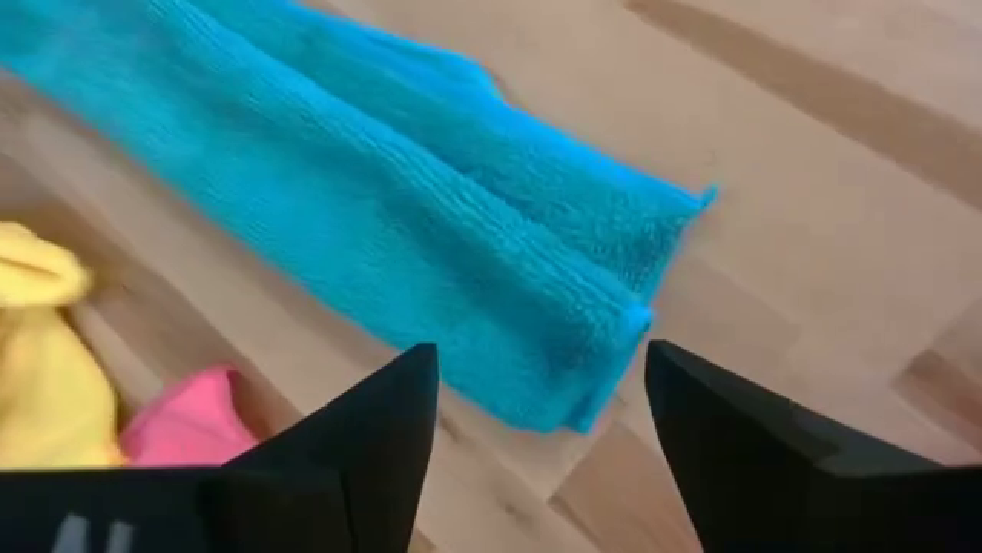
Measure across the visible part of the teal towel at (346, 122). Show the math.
Physical size ≈ 9.1 cm
Edges: (270, 263), (393, 36)
Size in the image = sqrt((393 - 270)^2 + (263 - 36)^2) = 258 px
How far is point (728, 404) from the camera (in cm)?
7.4
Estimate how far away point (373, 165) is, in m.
0.16
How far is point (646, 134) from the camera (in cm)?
13.9
